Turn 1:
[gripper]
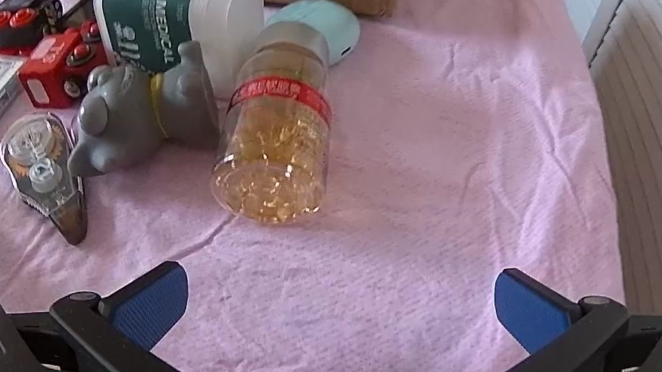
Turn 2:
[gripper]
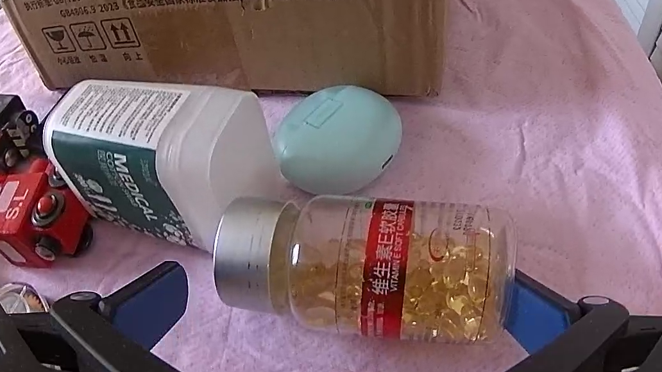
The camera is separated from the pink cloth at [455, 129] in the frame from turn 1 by 24.4 cm.
